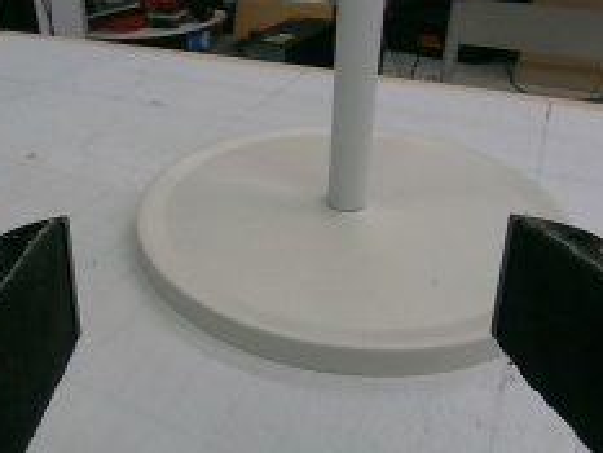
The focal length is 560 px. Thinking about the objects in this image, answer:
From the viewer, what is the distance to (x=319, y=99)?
45.5 cm

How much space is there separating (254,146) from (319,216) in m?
0.087

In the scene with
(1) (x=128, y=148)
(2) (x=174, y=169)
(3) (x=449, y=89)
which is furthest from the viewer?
(3) (x=449, y=89)

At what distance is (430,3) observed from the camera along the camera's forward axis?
275.2cm

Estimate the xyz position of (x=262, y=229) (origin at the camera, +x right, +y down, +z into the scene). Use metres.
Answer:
(-0.019, 0.001, 0.264)

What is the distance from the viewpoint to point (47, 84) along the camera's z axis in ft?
1.573

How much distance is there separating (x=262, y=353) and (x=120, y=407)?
0.055 meters

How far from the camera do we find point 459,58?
9.627 feet

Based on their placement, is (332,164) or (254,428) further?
(332,164)

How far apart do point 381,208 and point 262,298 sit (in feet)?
0.304

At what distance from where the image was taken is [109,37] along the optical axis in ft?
9.284

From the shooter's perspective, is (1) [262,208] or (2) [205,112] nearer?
(1) [262,208]

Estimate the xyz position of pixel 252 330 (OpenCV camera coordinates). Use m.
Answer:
(-0.019, 0.038, 0.208)

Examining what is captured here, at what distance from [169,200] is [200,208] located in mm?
18

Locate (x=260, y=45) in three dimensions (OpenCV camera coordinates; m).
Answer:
(-0.132, -0.561, 1.738)

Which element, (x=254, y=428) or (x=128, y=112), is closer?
(x=254, y=428)

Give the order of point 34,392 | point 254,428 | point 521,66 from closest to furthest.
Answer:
point 34,392
point 254,428
point 521,66

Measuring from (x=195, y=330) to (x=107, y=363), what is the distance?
0.120 ft

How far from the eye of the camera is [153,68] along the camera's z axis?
1.720ft

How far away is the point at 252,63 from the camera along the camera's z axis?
1.784 feet

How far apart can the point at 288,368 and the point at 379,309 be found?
4.2 centimetres

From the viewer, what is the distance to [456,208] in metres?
0.288

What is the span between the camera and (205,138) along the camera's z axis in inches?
15.05
